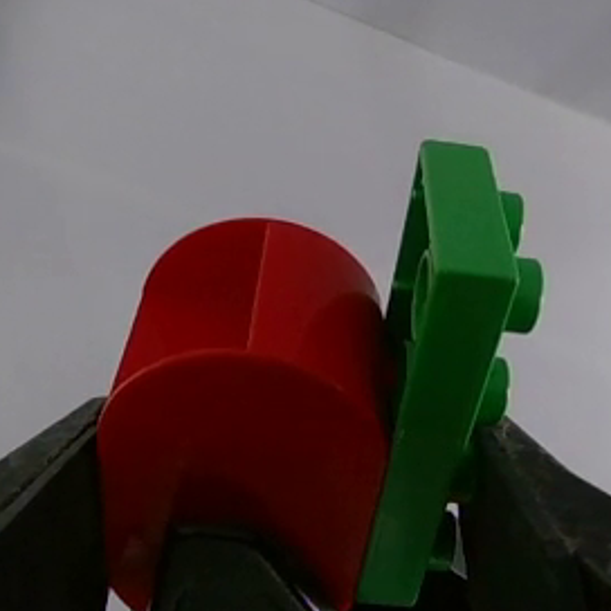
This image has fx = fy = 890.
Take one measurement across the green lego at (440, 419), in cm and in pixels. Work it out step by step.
Actual size ≈ 6.7 cm
Endpoints: (404, 605), (491, 167)
Size in pixels = √((491 - 404)² + (605 - 167)²) = 447 px
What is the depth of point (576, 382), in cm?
85.9
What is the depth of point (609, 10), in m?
0.76
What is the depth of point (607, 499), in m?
0.10
